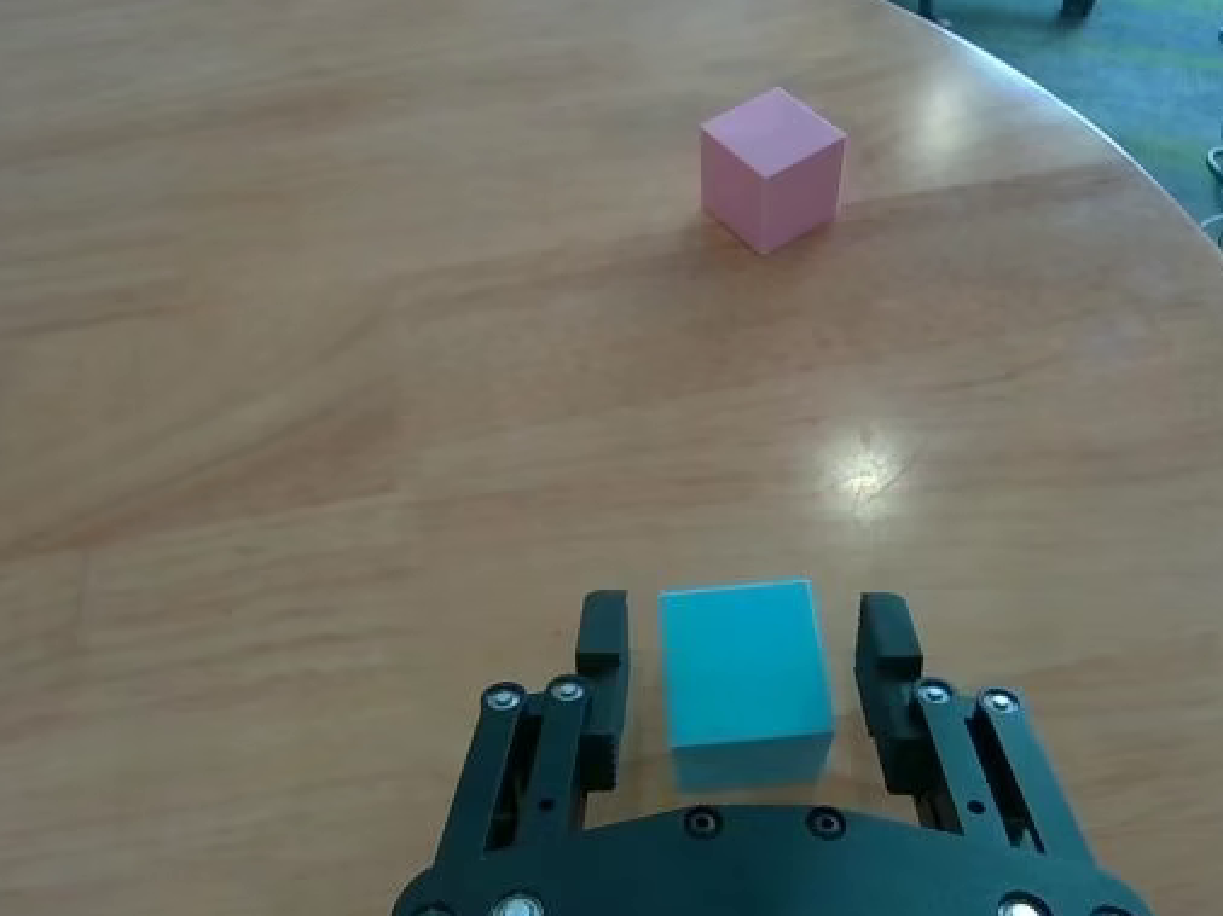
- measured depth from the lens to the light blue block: 17.2 centimeters
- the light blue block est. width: 2.9 centimeters
